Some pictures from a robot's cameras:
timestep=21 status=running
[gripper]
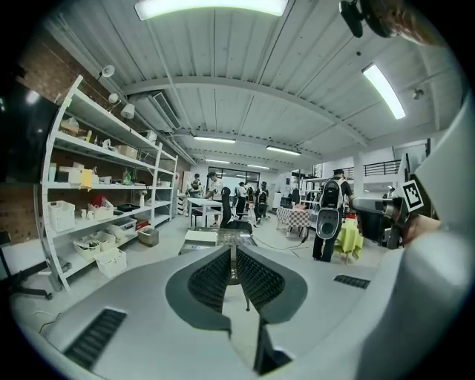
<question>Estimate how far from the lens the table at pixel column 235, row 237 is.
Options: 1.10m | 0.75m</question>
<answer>1.10m</answer>
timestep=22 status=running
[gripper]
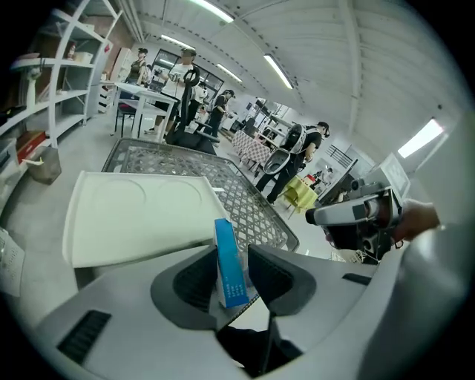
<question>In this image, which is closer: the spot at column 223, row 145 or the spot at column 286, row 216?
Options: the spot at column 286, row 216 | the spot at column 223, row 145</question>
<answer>the spot at column 286, row 216</answer>
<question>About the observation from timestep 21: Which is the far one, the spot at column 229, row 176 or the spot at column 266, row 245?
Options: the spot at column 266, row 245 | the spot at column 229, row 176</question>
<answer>the spot at column 229, row 176</answer>
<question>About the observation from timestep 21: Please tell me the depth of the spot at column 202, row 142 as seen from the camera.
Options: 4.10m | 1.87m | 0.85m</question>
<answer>4.10m</answer>
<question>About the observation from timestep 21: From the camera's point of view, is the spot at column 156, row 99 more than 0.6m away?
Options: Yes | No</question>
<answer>Yes</answer>
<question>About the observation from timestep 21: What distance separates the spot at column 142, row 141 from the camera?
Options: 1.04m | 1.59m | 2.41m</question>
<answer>1.59m</answer>
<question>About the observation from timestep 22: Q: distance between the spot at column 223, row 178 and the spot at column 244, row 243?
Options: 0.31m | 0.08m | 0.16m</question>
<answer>0.31m</answer>
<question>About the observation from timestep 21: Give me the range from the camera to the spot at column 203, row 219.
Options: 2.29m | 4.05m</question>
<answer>2.29m</answer>
